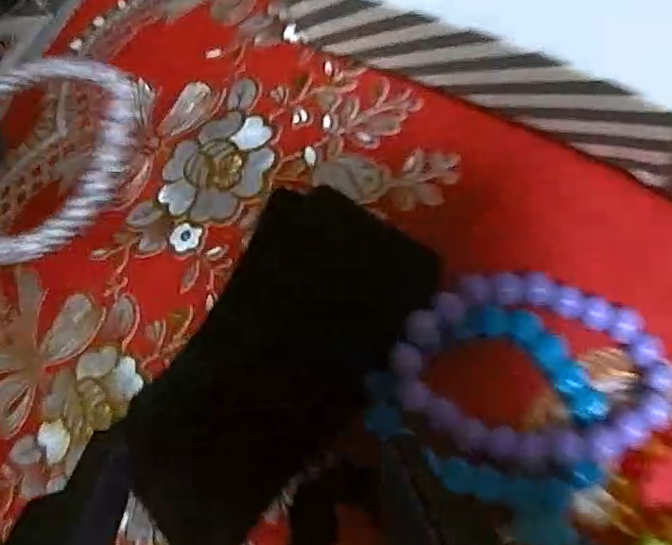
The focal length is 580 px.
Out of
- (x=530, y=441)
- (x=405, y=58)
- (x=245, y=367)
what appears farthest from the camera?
(x=405, y=58)

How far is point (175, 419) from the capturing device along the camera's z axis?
0.168 metres

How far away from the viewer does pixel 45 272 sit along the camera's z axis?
22.1cm

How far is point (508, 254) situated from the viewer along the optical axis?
0.168 metres

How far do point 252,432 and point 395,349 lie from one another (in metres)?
0.047

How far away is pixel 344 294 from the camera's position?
171 millimetres

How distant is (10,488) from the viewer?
0.601ft

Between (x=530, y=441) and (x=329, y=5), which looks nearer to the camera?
(x=530, y=441)

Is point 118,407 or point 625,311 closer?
point 625,311

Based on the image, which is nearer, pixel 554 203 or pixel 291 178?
pixel 554 203

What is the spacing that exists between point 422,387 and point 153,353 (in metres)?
0.092

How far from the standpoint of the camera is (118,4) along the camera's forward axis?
0.956 ft

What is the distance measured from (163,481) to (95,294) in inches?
3.25

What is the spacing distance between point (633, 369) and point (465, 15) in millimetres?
143

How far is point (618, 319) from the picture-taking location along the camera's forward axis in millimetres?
148

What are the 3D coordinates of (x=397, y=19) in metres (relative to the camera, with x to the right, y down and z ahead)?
(0.021, -0.080, 0.171)

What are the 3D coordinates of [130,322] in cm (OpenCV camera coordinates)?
(-7.3, 1.8, 19.7)

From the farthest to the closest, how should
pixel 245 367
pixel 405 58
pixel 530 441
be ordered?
pixel 405 58 > pixel 245 367 > pixel 530 441

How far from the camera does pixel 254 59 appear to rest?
0.235 m

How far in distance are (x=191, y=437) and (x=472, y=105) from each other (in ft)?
0.468

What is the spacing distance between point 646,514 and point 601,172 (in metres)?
0.102

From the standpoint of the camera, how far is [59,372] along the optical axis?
0.649 feet

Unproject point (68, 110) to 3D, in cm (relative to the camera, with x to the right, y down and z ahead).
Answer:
(-13.3, -8.4, 26.3)
